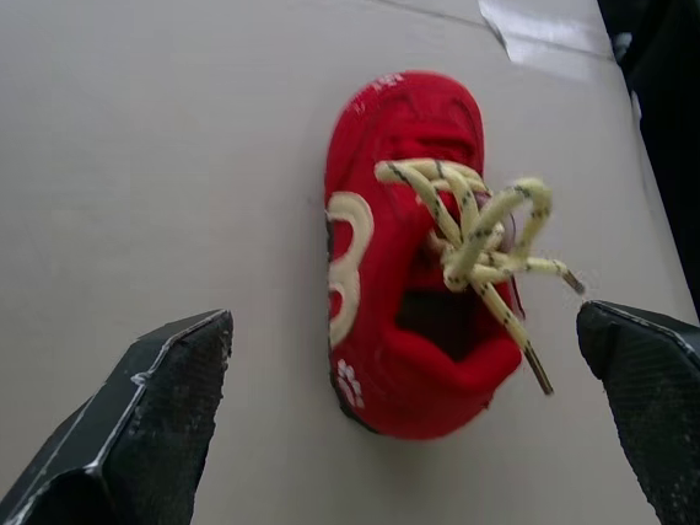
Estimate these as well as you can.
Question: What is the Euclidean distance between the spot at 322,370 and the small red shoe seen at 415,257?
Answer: 6.5 cm

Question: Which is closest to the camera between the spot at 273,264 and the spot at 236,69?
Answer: the spot at 273,264

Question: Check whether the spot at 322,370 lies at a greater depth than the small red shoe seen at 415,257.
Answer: yes

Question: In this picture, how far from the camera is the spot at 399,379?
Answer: 14.5 cm

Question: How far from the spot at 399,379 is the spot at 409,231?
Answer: 4.5 cm

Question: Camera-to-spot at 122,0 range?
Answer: 24.3 cm

